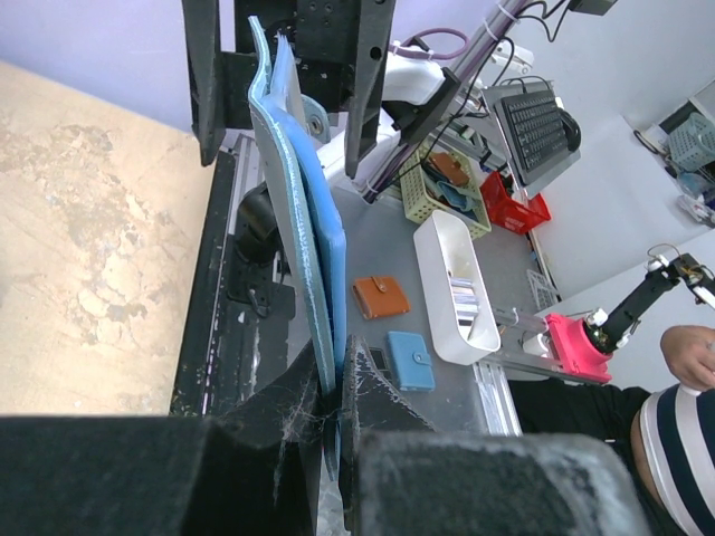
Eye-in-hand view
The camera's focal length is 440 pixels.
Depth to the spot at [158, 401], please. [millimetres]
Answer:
About 530 mm.
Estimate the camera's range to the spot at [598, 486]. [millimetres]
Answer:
I'd estimate 30 mm.
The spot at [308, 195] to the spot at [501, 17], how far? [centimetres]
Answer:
It comes to 76.2 cm.
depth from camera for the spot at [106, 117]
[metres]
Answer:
That's 0.738 m.
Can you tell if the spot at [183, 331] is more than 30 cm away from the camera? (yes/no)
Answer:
Yes
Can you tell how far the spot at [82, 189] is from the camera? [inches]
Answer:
Somewhere near 25.0 in.
